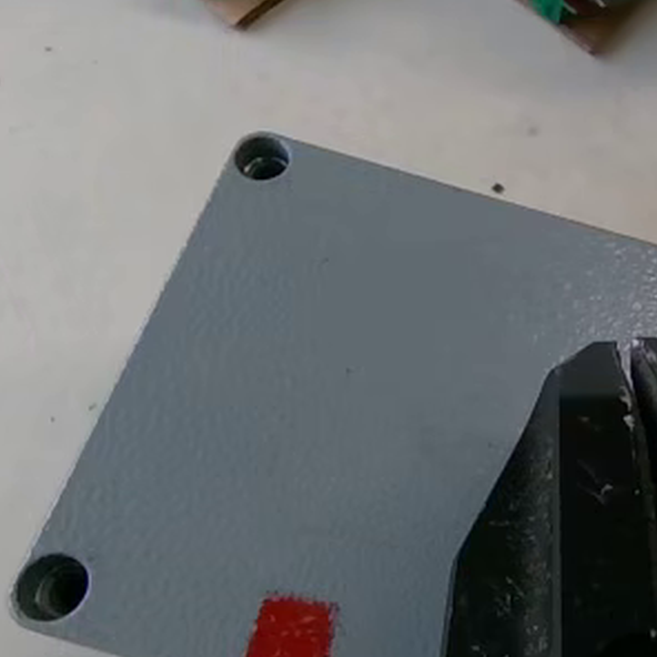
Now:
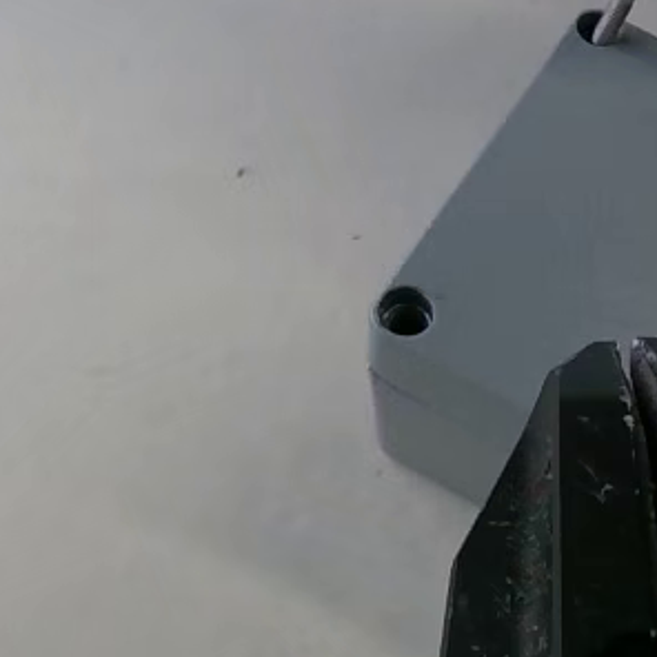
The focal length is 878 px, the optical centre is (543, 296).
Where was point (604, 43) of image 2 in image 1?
[270, 173]
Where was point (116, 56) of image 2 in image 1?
out of view
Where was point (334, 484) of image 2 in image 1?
out of view
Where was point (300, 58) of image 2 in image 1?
out of view
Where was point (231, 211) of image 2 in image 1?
out of view
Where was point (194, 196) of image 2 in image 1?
out of view
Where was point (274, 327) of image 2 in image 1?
[1, 543]
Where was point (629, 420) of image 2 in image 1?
on the gripper
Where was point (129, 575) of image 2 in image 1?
out of view
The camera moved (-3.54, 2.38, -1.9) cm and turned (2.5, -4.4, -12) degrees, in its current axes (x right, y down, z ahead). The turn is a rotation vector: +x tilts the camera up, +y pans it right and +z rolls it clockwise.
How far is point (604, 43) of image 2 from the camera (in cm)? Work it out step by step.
In image 1: (270, 173)
Lens distortion: small
With the camera's turn undone = (270, 173) rotated by (-2.5, 4.4, 12) degrees = (370, 168)
Shift in x = 370 - 604 = -234 px
Pixels from centre = 370 - 543 = -173 px
Depth = (focal length * move right - pixels from centre * move ahead) / shift = (878 * (-3.54) - (-173) * (-1.9)) / (-234) = (-3108.12 - 328.7) / (-234) = -3436.82 / (-234) = 14.7 cm
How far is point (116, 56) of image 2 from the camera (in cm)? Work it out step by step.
In image 1: out of view, so can't triangulate
Depth by eye: about 19.4 cm
